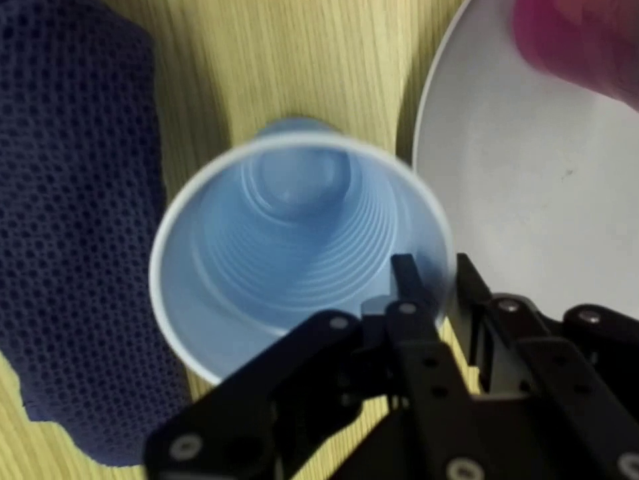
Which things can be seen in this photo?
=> Blue cup, navy cloth, pale plate, pink object, black gripper, wooden surface
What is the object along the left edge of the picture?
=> A navy textured cloth
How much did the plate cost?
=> Can't tell from the photo
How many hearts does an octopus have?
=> An octopus has three hearts.
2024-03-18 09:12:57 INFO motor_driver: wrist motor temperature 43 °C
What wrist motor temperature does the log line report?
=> The log reports a wrist motor temperature of 43 °C.
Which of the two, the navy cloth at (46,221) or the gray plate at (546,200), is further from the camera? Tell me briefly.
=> The farther one is the gray plate.
